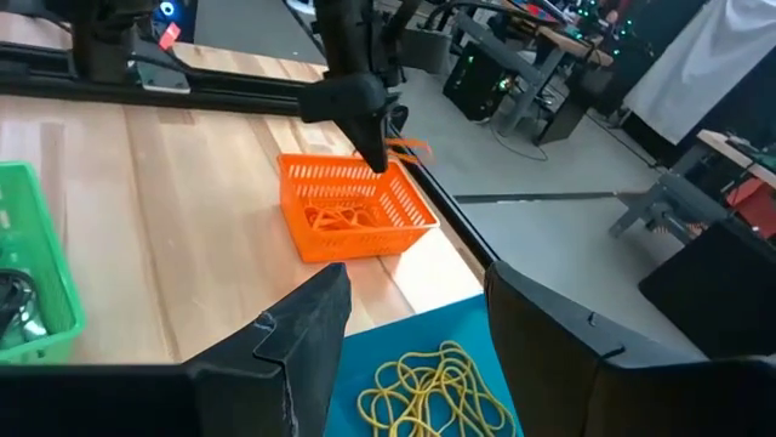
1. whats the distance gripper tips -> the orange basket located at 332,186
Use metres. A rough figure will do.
Something like 0.36 m.
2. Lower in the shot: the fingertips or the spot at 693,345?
In the shot, the spot at 693,345 appears lower than the fingertips.
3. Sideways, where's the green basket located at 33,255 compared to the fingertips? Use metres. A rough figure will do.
I'd say 0.26 m left.
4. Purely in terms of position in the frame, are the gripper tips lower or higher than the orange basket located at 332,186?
In the frame, the gripper tips appear lower than the orange basket located at 332,186.
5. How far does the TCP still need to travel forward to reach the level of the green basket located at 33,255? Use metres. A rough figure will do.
The green basket located at 33,255 is 0.16 m ahead.
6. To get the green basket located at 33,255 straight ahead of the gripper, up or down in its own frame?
The gripper should go down.
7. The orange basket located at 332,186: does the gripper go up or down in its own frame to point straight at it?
You'd move down.
